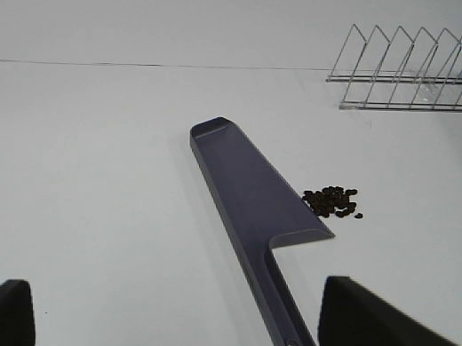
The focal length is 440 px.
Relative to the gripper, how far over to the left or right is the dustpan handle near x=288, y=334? right by 0.100 meters
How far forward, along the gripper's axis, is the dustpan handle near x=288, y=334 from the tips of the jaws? 0.209 meters
